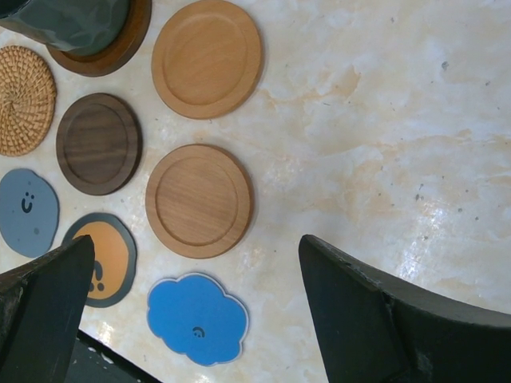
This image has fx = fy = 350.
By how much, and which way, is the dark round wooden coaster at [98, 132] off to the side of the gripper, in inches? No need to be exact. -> Best guess: 4in left.
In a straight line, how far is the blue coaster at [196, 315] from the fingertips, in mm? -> Distance is 154mm.
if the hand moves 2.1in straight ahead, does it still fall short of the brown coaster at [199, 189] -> yes
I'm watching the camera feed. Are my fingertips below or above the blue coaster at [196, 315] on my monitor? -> The fingertips appear above the blue coaster at [196, 315] in the image.
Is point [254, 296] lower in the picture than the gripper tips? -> Yes.
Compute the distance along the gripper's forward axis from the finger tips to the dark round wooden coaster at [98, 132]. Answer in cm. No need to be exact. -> 16cm or so.
